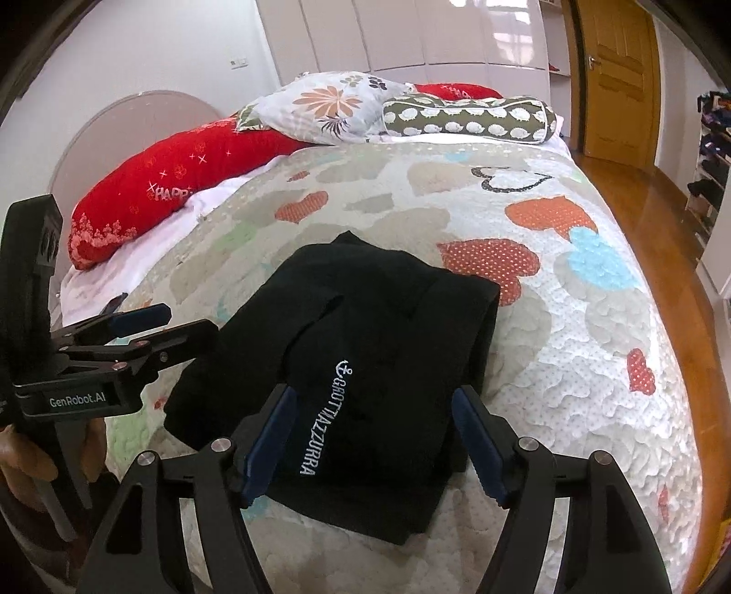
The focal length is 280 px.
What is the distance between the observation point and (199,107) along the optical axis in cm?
123.8

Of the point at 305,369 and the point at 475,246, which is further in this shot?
the point at 475,246

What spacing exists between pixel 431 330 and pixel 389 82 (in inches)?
36.56

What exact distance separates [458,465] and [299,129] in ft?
2.58

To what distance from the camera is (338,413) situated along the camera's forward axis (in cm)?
14.2

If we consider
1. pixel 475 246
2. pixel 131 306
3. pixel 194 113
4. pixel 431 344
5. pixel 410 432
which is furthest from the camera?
pixel 194 113

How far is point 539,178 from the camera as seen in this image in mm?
325

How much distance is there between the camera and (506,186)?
32.1 cm

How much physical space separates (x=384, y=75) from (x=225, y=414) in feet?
7.62

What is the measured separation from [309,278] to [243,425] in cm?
14.4

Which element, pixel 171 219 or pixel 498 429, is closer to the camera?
pixel 498 429

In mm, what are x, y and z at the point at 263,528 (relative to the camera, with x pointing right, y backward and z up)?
(-67, -126, -131)

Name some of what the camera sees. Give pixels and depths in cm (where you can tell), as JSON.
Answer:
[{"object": "long red pillow", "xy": [173, 183], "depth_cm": 60.7}, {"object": "quilted bedspread", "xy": [571, 366], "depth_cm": 16.0}, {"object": "dotted olive bolster", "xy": [471, 118], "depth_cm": 48.7}, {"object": "wooden door", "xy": [617, 78]}, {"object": "pants", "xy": [366, 347], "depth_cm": 16.0}, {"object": "floral pillow", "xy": [329, 105], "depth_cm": 60.4}]

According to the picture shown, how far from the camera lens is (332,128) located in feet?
1.97

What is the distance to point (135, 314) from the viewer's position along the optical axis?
0.17 meters

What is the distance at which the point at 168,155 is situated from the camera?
0.57m

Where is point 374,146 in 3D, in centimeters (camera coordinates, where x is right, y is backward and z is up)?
(0.4, -54.8, 37.3)

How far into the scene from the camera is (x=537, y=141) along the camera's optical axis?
0.46m
